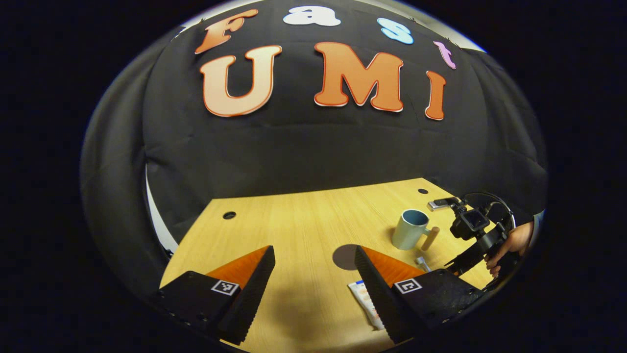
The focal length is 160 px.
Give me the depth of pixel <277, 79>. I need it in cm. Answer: about 40.2 centimetres
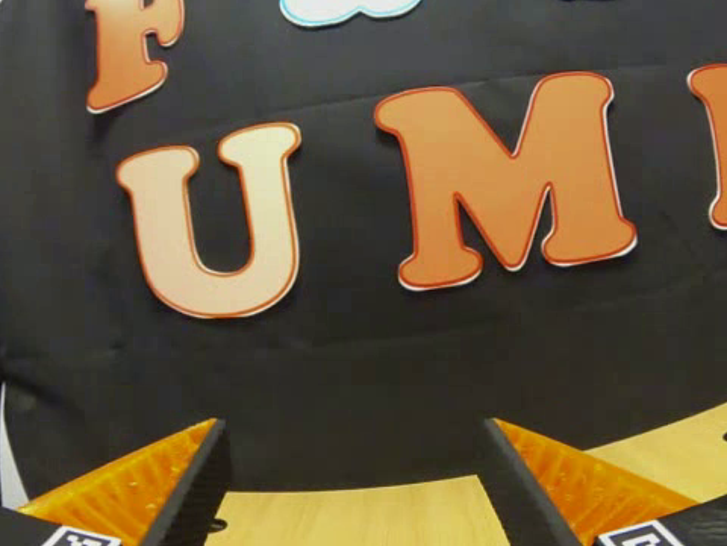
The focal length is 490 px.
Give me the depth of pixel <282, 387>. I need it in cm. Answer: about 71.8 centimetres
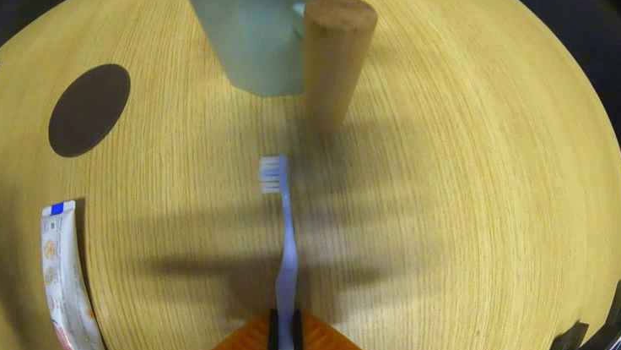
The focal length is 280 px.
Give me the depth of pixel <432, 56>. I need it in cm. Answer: about 18.8 centimetres
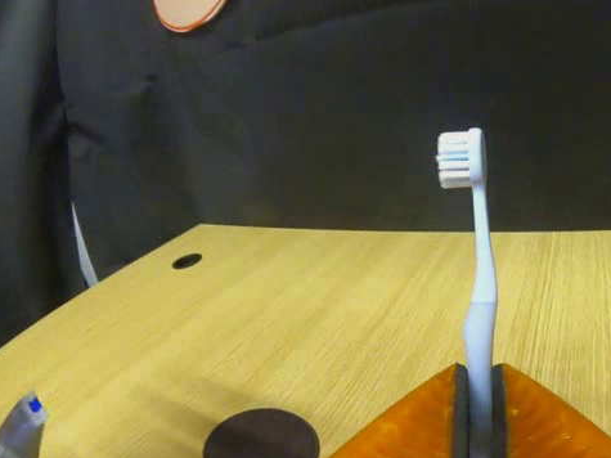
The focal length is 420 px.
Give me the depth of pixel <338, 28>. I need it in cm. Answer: about 43.5 centimetres
